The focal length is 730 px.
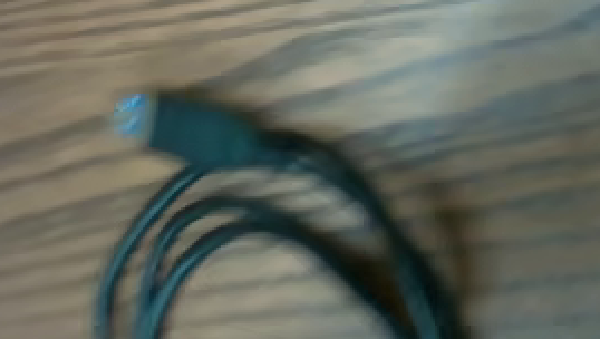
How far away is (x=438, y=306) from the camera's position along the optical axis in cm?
17.0

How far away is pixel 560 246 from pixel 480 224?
19 mm

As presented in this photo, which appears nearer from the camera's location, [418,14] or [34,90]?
[418,14]

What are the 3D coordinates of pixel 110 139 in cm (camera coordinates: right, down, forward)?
(-5.1, -0.8, 20.2)

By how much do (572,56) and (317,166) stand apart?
6.3 cm

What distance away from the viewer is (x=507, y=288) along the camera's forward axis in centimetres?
16.6

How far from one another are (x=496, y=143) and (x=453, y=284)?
1.38 inches

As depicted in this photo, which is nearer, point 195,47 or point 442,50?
point 442,50

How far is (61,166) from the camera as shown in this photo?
0.21m

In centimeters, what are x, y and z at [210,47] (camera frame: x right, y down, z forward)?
(-2.2, -3.0, 18.7)

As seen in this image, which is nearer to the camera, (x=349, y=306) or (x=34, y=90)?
(x=349, y=306)

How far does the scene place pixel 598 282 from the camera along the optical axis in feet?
0.52

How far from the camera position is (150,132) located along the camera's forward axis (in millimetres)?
179

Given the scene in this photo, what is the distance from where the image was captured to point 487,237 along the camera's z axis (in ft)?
0.55

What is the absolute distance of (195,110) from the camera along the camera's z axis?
0.573 ft

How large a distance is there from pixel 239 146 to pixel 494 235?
63 mm

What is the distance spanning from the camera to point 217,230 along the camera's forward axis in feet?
0.63

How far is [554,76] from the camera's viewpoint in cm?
15.7

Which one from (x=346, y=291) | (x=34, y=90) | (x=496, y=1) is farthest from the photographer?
(x=34, y=90)

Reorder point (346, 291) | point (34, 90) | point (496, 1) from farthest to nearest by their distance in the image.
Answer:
point (34, 90)
point (346, 291)
point (496, 1)

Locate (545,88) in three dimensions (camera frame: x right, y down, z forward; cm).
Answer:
(5.4, -1.8, 15.8)

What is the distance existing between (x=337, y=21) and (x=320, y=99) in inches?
0.74

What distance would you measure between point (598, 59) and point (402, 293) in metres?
0.07
